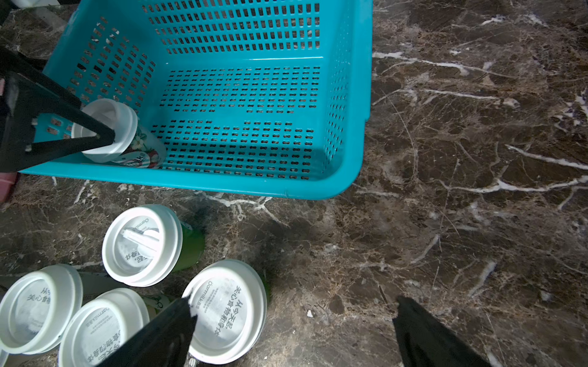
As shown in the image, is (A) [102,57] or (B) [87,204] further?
(B) [87,204]

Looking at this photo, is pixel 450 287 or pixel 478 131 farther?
pixel 478 131

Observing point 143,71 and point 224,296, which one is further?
point 143,71

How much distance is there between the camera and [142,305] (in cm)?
18.5

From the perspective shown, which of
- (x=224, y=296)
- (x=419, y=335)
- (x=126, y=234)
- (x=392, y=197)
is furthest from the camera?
(x=392, y=197)

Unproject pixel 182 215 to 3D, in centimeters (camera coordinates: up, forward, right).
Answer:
(-3.3, 27.6, -14.5)

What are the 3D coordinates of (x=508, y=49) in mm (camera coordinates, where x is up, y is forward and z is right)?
(171, 270, 286)

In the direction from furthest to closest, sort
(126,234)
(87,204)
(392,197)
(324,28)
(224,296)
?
(87,204) > (324,28) > (392,197) > (126,234) > (224,296)

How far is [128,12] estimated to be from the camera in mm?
293

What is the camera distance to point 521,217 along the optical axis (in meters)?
0.22

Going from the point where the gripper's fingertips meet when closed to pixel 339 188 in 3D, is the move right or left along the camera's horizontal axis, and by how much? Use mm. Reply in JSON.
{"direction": "right", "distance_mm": 33}

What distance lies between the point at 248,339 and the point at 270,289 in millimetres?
78

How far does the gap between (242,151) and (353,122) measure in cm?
17.2

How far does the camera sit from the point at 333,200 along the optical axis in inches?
9.87

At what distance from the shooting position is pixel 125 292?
7.45 inches

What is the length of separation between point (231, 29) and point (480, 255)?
0.40 m

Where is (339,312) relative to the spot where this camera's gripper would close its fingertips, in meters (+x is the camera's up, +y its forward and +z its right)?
(-0.071, 0.122, 0.050)

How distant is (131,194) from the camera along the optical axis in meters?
0.30

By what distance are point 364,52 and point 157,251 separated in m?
0.24

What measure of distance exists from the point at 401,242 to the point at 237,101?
0.28 meters

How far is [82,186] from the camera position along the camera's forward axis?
316 millimetres

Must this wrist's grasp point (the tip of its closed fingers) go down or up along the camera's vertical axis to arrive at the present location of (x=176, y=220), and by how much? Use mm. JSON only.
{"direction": "up", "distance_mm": 22}

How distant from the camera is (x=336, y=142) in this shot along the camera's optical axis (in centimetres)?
18.7

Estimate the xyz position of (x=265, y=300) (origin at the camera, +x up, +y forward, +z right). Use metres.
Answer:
(-0.086, 0.169, -0.021)

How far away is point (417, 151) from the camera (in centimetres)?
25.1

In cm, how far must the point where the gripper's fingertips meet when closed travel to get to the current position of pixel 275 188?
7.7

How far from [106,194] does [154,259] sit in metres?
0.20
